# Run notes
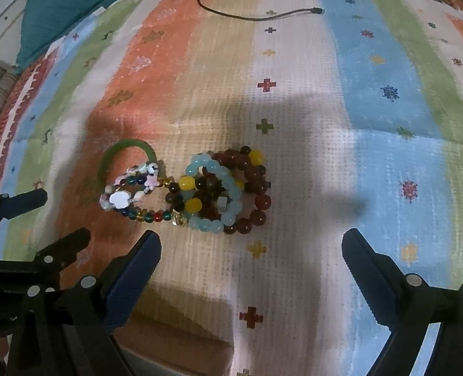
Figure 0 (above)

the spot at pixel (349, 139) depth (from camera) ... 18.9 centimetres
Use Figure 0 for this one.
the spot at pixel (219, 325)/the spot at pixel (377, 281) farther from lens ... The spot at pixel (219, 325)
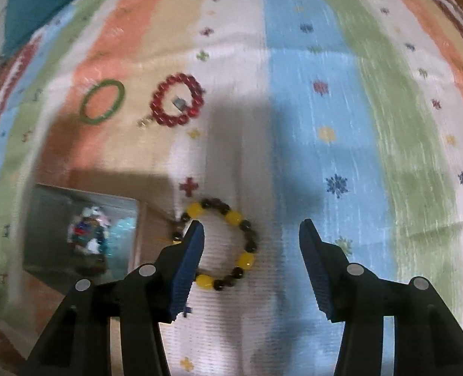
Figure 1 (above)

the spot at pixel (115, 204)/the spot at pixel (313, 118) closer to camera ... The spot at pixel (115, 204)
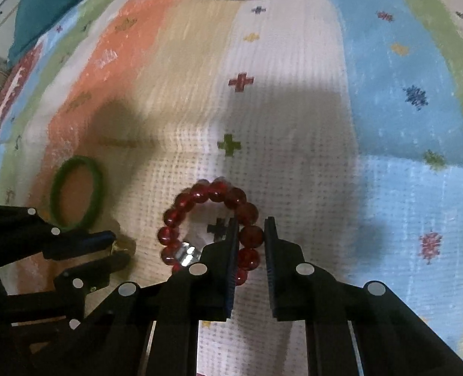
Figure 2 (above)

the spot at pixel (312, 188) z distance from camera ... 13.1 centimetres
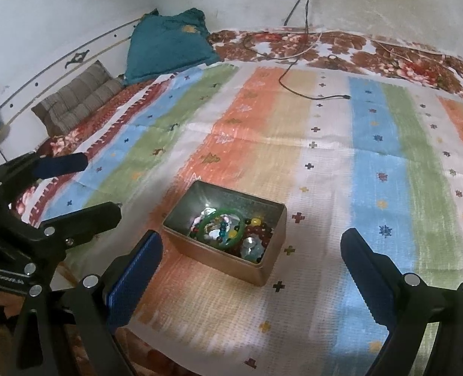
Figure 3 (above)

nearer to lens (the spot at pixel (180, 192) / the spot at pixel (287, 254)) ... The spot at pixel (287, 254)
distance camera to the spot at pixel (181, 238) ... 28.0 centimetres
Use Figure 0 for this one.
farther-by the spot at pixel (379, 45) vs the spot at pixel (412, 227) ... 6.6 centimetres
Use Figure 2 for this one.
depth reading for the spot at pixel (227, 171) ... 14.9 centimetres
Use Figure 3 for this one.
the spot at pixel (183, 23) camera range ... 96.3 centimetres
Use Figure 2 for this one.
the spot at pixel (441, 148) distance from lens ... 11.3 centimetres
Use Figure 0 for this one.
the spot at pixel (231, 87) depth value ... 23.7 centimetres
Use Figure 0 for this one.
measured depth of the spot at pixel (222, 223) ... 18.1 centimetres
